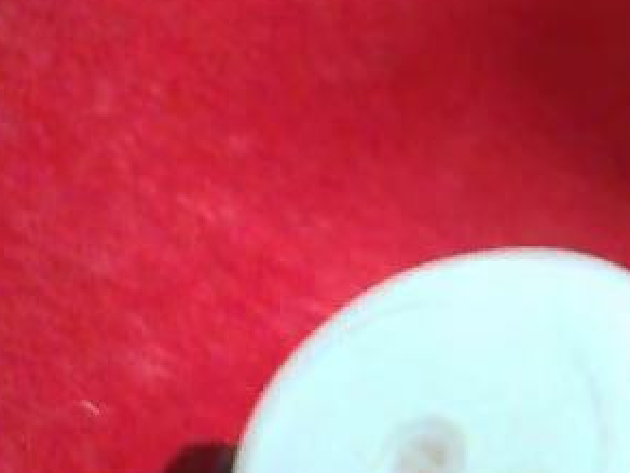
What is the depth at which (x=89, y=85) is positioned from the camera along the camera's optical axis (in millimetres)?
218

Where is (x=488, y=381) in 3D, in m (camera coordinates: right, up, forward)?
(0.014, -0.012, 0.106)

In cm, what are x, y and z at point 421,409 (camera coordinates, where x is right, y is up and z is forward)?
(0.9, -1.4, 10.6)

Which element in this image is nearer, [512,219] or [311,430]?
[311,430]

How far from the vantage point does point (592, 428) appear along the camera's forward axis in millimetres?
102

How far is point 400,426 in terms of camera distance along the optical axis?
10.5 centimetres

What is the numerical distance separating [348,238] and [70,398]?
0.05m

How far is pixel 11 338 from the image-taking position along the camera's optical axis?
0.740ft

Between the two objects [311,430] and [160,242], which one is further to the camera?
[160,242]

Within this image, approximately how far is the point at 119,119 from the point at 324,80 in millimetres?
34

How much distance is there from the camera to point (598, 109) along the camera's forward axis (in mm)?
219

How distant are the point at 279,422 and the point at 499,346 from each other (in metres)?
0.02

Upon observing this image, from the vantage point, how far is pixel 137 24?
0.22 meters

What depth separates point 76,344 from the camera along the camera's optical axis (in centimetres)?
22.5

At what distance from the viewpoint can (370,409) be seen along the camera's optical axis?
10.7 centimetres

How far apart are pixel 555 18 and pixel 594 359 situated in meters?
0.12

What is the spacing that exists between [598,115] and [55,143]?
0.09m

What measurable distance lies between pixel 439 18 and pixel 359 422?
0.404 feet

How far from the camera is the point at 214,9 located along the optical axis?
216 millimetres

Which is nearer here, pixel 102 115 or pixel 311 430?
pixel 311 430

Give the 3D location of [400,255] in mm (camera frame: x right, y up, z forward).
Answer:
(14, -3, 223)
